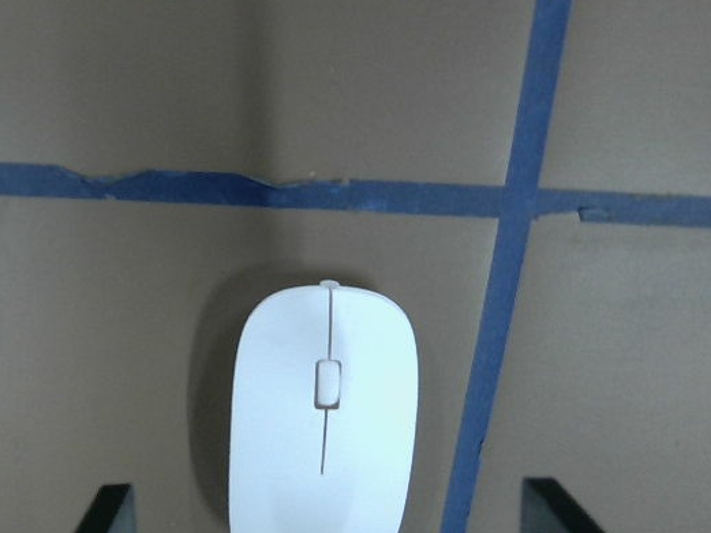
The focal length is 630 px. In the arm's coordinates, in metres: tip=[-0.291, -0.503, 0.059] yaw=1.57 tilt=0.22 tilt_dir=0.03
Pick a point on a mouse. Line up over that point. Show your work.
Mouse: at (326, 363)
Spot straight below the gripper: (317, 433)
Offset right in the image ≈ 0.003 m
Offset up in the image ≈ 0.022 m
Image right, in the arm's axes = (cos(yaw), sin(yaw)) = (cos(1.57), sin(1.57)) = (0.001, 1.000)
Image up, in the arm's axes = (-sin(yaw), cos(yaw)) = (-1.000, 0.001)
Move = offset right × image right + offset up × image up = 0.003 × (0.001, 1.000) + 0.022 × (-1.000, 0.001) = (-0.022, 0.003) m
Target = tip + move = (-0.291, -0.503) + (-0.022, 0.003) = (-0.313, -0.500) m
Distance to move = √((-0.022)² + 0.003²) = 0.022 m
Lined up before the move (within 0.02 m)? 0.022 ≥ 0.02, so no
